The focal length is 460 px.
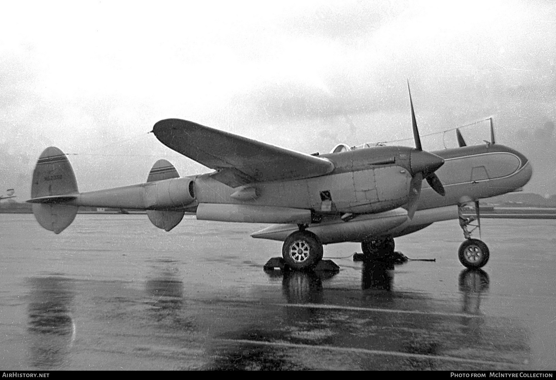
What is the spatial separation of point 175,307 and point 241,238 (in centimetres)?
1588

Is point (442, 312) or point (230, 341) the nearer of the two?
point (230, 341)

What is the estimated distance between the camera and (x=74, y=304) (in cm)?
670

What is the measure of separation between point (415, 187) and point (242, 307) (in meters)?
4.96

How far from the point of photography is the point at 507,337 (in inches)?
188

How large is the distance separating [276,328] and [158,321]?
4.88 feet

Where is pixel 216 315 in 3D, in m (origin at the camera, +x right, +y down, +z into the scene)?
(-0.79, 1.61, 5.89)

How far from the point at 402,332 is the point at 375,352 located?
2.87 feet

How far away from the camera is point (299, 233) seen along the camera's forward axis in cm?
992

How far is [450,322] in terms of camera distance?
17.8ft

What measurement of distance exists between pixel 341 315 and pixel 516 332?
78.0 inches

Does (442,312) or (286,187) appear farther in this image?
(286,187)

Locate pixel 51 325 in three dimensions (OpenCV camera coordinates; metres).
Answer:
(-2.69, 1.60, 5.42)

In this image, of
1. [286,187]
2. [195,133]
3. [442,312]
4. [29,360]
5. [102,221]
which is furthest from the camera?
[102,221]

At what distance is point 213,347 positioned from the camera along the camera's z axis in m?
4.45

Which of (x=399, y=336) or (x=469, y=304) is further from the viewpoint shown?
(x=469, y=304)

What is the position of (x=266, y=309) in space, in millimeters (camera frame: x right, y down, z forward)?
(-155, 1630, 6254)

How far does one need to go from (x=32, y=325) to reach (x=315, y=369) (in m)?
3.59

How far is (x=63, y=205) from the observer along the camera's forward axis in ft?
44.6

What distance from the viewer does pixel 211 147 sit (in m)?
9.09

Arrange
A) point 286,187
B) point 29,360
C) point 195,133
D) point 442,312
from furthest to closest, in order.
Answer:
point 286,187
point 195,133
point 442,312
point 29,360

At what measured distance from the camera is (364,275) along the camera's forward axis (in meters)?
9.57

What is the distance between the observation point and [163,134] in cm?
839
